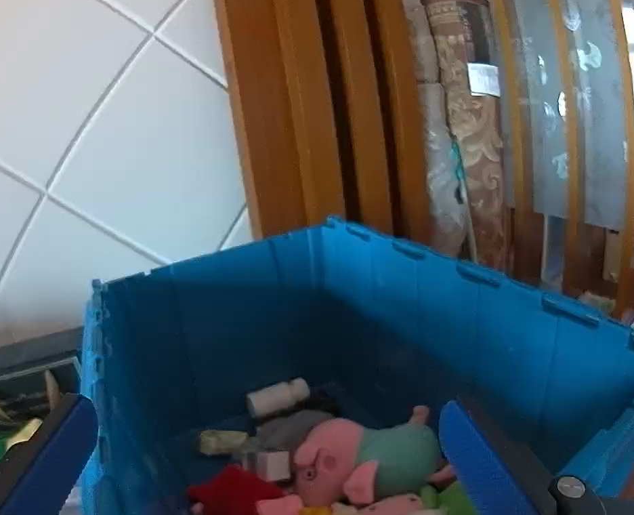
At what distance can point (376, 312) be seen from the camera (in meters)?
0.595

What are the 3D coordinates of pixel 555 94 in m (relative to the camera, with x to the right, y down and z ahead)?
(0.776, -0.521, 1.115)

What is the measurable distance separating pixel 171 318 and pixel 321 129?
51.8cm

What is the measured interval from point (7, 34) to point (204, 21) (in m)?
0.445

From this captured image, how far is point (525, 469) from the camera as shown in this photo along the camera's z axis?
7.7 centimetres

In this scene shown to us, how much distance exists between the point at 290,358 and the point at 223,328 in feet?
0.443

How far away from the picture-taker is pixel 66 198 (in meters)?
0.750

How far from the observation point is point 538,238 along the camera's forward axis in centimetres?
138.2

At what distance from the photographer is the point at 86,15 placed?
67.8 centimetres

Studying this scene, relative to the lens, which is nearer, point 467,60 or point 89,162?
point 89,162

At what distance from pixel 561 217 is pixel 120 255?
131.8cm

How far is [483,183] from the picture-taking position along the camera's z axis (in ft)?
3.755

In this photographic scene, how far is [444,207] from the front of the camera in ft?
3.664

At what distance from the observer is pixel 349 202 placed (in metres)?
1.001

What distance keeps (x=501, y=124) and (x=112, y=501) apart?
1.302m

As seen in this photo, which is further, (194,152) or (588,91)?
(588,91)

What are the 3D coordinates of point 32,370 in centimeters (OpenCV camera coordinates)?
(-46.9, 18.7, 56.2)

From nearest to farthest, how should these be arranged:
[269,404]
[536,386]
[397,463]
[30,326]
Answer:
[536,386]
[397,463]
[269,404]
[30,326]

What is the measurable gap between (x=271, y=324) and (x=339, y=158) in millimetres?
450

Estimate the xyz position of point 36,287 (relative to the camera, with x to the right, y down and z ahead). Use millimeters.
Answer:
(-592, 60, 745)

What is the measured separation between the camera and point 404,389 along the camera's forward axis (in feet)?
1.834

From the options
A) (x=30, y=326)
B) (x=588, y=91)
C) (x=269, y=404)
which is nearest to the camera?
(x=269, y=404)

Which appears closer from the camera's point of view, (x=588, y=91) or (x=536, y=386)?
(x=536, y=386)
